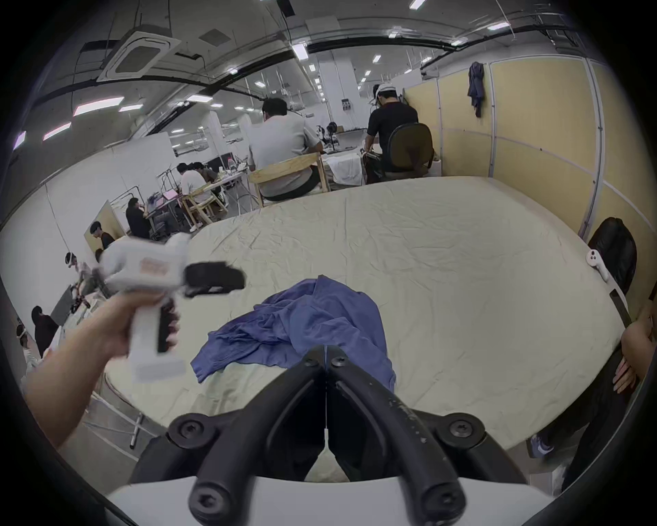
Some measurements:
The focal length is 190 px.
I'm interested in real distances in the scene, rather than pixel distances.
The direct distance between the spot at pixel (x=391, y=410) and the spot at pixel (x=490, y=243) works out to 24 in.
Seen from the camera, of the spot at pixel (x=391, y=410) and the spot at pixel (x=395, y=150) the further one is the spot at pixel (x=395, y=150).
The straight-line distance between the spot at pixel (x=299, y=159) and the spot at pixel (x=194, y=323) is 42 in.
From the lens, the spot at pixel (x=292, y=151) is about 44 in away.
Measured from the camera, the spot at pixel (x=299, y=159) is 43 in away.
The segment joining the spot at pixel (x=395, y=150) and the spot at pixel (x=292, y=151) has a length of 31 in.
